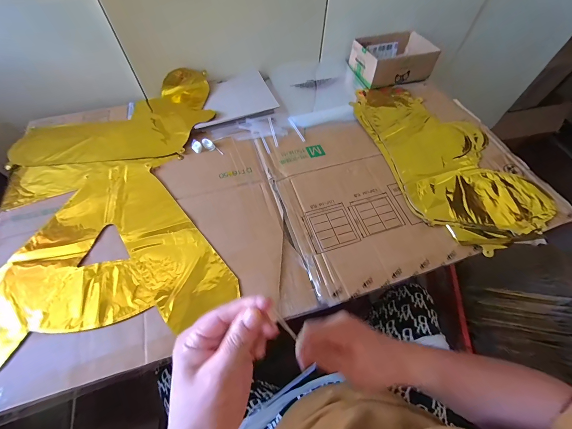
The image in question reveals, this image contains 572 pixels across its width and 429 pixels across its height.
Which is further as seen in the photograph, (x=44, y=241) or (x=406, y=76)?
(x=406, y=76)

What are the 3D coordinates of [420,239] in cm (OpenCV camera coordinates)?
(23.2, 4.2, 44.5)

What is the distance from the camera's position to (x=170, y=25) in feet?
2.052

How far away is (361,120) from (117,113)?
1.874 ft

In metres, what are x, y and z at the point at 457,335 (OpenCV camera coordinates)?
(0.417, 0.295, 0.630)

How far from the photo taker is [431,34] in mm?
1035

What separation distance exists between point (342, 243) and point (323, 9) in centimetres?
57.3

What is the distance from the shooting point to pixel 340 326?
274mm

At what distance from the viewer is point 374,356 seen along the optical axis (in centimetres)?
26.4

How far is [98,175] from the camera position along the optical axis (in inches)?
19.51

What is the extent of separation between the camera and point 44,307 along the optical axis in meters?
0.365

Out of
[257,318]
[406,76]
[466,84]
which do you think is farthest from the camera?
[466,84]

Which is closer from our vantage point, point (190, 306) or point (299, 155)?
point (190, 306)

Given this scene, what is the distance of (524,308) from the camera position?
608 mm

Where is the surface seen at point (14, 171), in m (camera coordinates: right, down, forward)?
(-0.539, -0.085, 0.514)

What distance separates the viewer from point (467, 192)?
490 millimetres

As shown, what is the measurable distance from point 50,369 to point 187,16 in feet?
2.433

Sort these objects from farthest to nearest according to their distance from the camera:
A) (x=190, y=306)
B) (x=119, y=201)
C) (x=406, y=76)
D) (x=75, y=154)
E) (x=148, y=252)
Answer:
(x=406, y=76)
(x=75, y=154)
(x=119, y=201)
(x=148, y=252)
(x=190, y=306)

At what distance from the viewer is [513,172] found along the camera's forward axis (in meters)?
0.537

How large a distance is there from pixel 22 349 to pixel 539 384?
62.9 cm

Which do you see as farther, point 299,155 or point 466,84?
point 466,84

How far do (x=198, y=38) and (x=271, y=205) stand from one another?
0.509 metres

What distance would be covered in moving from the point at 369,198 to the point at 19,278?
0.577 m
